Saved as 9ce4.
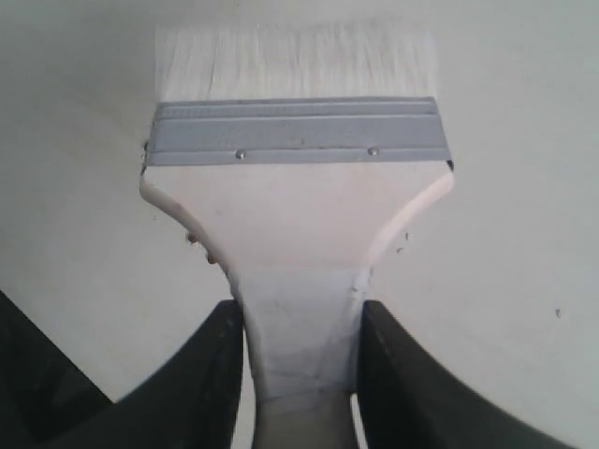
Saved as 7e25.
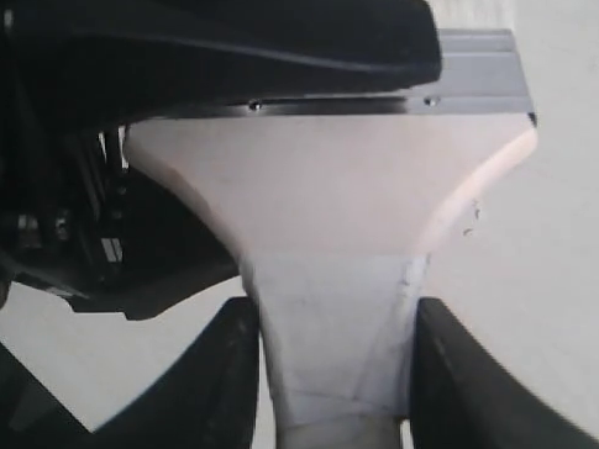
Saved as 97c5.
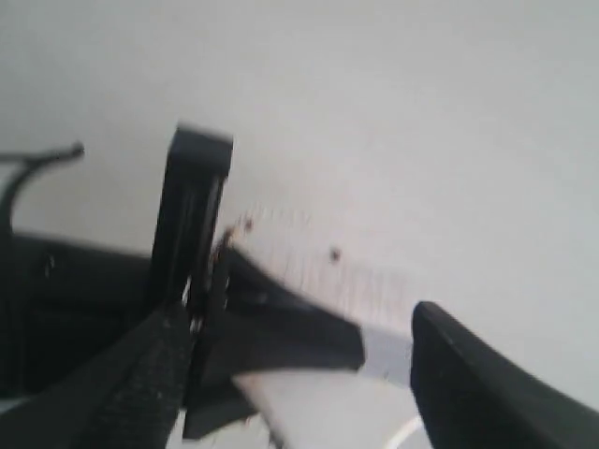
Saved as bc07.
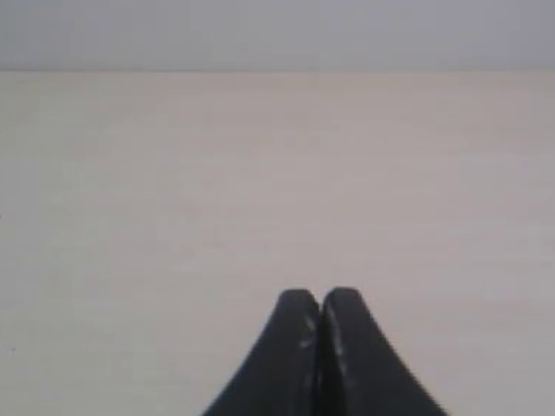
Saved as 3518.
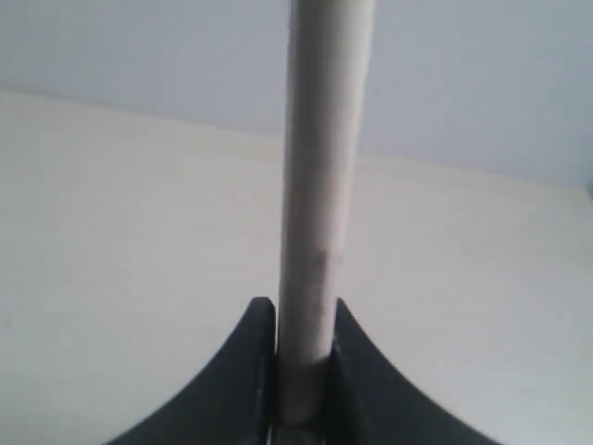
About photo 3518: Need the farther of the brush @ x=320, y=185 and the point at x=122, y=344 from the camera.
the point at x=122, y=344

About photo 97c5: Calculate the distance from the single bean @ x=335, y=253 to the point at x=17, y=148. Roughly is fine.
approximately 44 centimetres

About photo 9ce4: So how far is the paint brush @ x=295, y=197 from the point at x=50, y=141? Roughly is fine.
approximately 39 centimetres

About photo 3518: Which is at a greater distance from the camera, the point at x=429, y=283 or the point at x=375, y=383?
the point at x=429, y=283

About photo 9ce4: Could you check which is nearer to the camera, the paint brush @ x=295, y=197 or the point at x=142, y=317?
the paint brush @ x=295, y=197

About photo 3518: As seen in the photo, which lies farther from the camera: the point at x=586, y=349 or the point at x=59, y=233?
the point at x=586, y=349

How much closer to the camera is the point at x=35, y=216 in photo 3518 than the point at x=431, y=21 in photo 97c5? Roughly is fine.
12 centimetres

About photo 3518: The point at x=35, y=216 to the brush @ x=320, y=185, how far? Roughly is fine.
approximately 34 centimetres

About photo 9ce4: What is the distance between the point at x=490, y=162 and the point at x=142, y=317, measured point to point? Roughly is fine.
approximately 28 centimetres

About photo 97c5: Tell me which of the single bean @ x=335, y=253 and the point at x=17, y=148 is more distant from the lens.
the point at x=17, y=148

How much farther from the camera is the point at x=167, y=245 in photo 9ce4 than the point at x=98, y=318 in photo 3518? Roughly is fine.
7 centimetres

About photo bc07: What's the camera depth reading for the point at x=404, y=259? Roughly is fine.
approximately 45 centimetres

